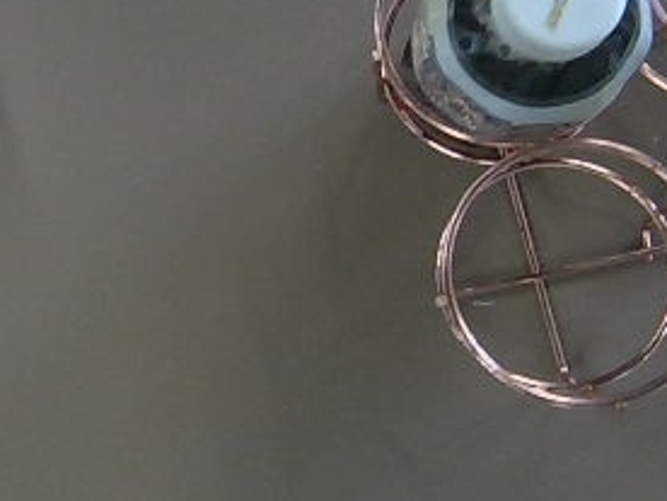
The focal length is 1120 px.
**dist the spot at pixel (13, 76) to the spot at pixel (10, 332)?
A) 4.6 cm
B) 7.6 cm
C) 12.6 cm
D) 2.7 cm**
C

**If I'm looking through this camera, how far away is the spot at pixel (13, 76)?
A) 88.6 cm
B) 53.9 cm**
B

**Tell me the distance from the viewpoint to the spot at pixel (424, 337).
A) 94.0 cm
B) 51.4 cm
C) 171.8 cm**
B

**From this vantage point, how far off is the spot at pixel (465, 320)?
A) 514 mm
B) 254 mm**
A

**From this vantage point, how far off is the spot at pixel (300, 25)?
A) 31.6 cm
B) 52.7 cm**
B

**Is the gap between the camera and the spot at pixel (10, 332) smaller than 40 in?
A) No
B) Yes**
B

